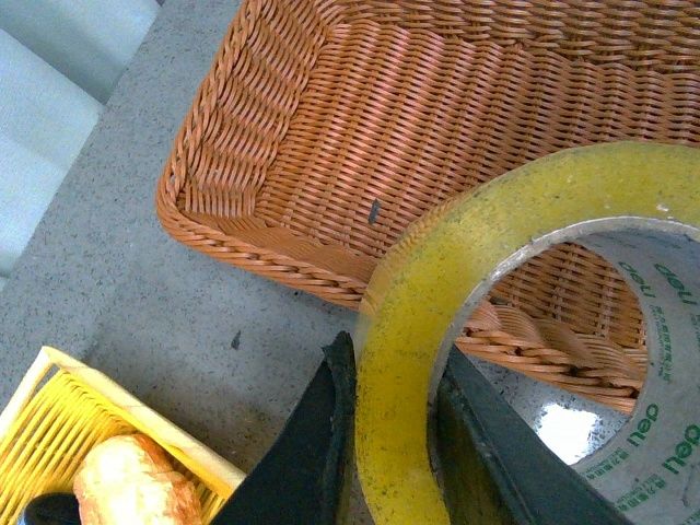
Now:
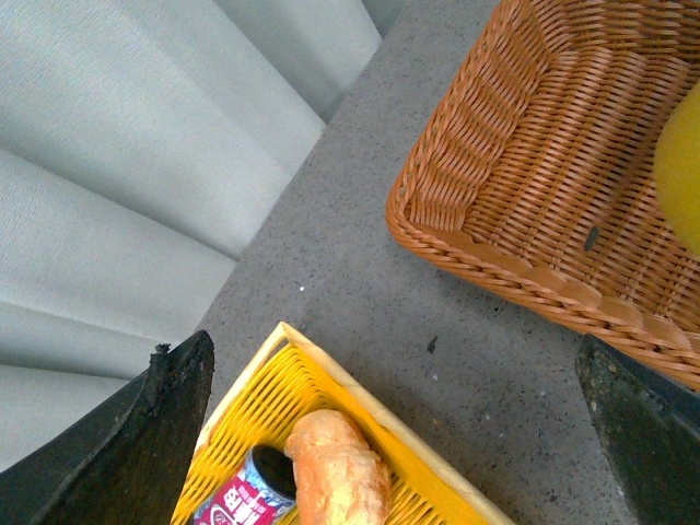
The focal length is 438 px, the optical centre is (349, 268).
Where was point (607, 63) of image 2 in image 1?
[377, 37]
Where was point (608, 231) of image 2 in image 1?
[389, 202]
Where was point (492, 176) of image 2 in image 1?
[280, 155]
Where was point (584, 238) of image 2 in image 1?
[368, 212]
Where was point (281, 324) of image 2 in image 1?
[45, 349]
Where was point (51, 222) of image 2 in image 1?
out of view
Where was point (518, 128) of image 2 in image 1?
[301, 103]
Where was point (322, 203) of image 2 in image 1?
[105, 199]
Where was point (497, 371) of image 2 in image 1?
[302, 357]
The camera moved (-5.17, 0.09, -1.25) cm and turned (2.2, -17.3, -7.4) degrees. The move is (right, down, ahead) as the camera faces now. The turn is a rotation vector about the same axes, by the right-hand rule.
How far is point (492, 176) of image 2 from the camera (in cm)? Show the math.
Same point in image 1: (280, 155)
Lens distortion: small
With the camera's turn undone = (280, 155) rotated by (-2.2, 17.3, 7.4) degrees = (427, 173)
Parallax in x = 427 − 492 = -65 px
Pixels from centre = 427 − 349 = 78 px
Depth = (focal length × move right − pixels from centre × move ahead) ÷ parallax = (438 × (-5.17) − 78 × (-1.25)) ÷ (-65) = (-2264.46 − (-97.5)) ÷ (-65) = -2166.96 ÷ (-65) = 33.3 cm
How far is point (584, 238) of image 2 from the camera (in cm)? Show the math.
Same point in image 1: (368, 212)
Lens distortion: small
With the camera's turn undone = (368, 212) rotated by (-2.2, 17.3, 7.4) degrees = (512, 238)
Parallax in x = 512 − 584 = -72 px
Pixels from centre = 512 − 349 = 163 px
Depth = (focal length × move right − pixels from centre × move ahead) ÷ parallax = (438 × (-5.17) − 163 × (-1.25)) ÷ (-72) = (-2264.46 − (-203.75)) ÷ (-72) = -2060.71 ÷ (-72) = 28.6 cm
